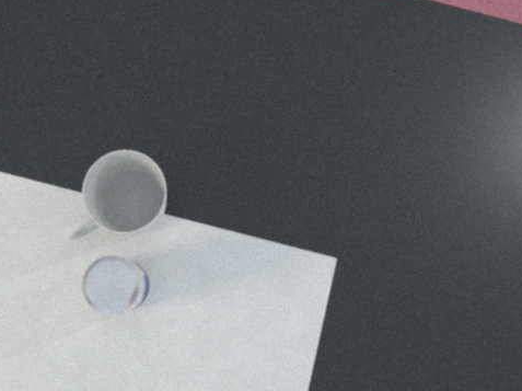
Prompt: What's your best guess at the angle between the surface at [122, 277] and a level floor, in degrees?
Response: 0

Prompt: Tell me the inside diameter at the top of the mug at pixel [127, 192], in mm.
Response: 80

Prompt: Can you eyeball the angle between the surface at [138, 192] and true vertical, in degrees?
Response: 90

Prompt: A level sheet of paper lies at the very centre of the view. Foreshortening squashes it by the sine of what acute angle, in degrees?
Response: 82

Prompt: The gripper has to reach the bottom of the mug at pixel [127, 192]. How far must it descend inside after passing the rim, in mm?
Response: 98

